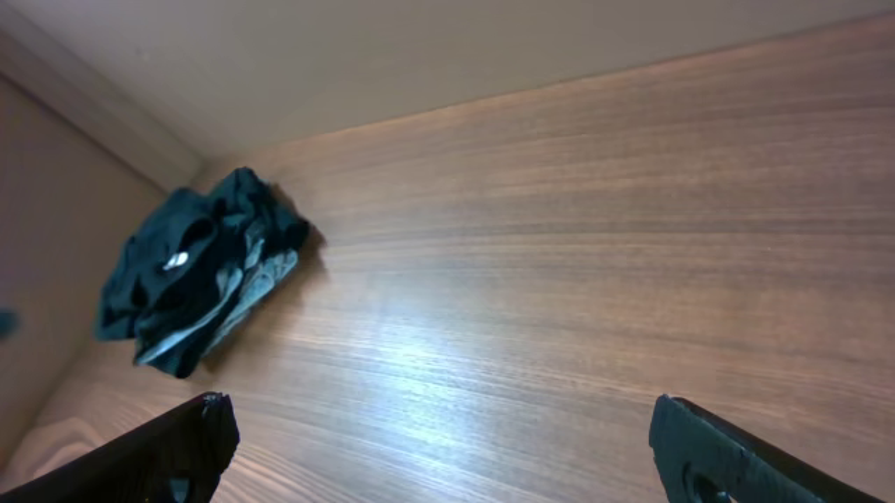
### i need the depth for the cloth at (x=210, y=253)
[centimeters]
55.5 cm

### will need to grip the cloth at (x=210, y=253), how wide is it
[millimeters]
265 mm

